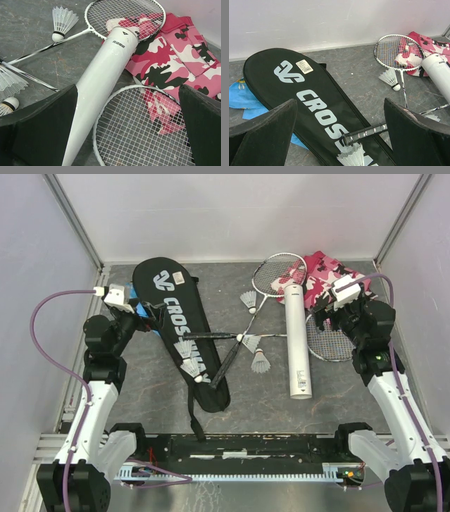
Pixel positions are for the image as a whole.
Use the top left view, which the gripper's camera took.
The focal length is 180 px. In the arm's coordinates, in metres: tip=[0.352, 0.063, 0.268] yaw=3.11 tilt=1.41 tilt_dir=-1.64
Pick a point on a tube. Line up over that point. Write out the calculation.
Tube: pixel (100, 87)
Going straight down, the gripper lands at: (94, 135)
Offset right in the image ≈ -0.005 m, after correcting for the viewing angle (in raw pixels, the point is right of the landing spot)
Offset up in the image ≈ 0.071 m
Image right, in the arm's axes = (cos(yaw), sin(yaw)) = (cos(3.11), sin(3.11)) = (-1.000, 0.032)
Image up, in the arm's axes = (-sin(yaw), cos(yaw)) = (-0.032, -1.000)
Move = offset right · image right + offset up · image up = -0.005 · (-1.000, 0.032) + 0.071 · (-0.032, -1.000) = (0.003, -0.071) m
Goal = tip + move = (0.352, 0.063) + (0.003, -0.071) = (0.355, -0.008) m
Distance to move = √(0.003² + (-0.071)²) = 0.071 m
Lined up before the move (within 0.02 m)? 0.071 ≥ 0.02, so no
